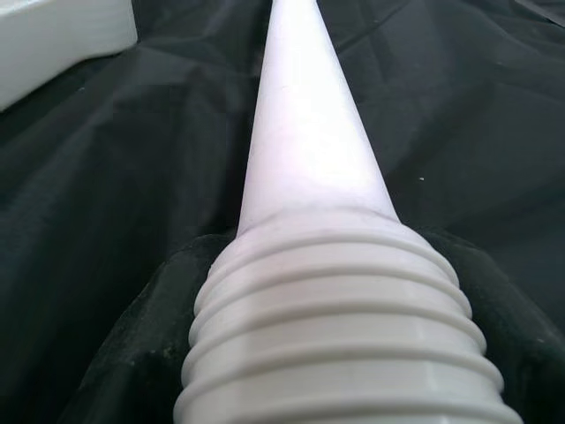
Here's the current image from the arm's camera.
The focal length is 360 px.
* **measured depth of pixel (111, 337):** 0.059 metres
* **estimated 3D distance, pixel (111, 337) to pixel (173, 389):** 0.013 metres
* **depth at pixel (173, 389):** 0.060 metres
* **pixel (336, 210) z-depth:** 0.067 metres
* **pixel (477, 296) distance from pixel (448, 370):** 0.019 metres
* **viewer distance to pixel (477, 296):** 0.065 metres
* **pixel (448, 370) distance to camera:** 0.051 metres
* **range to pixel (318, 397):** 0.046 metres
